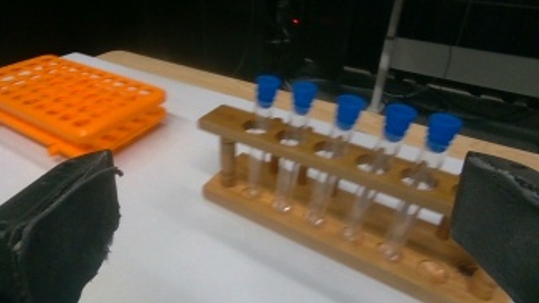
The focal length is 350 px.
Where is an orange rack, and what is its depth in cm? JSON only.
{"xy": [80, 108], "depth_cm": 37.2}
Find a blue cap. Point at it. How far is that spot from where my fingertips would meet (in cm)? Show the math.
Where the fingertips would meet: at (275, 163), depth ≈ 11.2 cm
Blue cap: at (398, 113), depth ≈ 20.3 cm
Forward = object depth - fingertip depth = 20.3 - 11.2 = 9.1 cm
Right of the fingertips ≈ 8.0 cm
Down from the fingertips ≈ -2.4 cm
Distance = sqrt(forward^2 + right^2 + down^2) = sqrt(9.1^2 + 8.0^2 + (-2.4)^2) = 12.4 cm
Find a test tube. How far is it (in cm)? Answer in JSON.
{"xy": [443, 122], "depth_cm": 19.4}
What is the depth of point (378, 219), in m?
0.282
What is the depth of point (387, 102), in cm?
186.2
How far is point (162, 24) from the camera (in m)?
1.640
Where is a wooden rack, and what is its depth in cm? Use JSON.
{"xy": [436, 275], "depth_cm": 23.9}
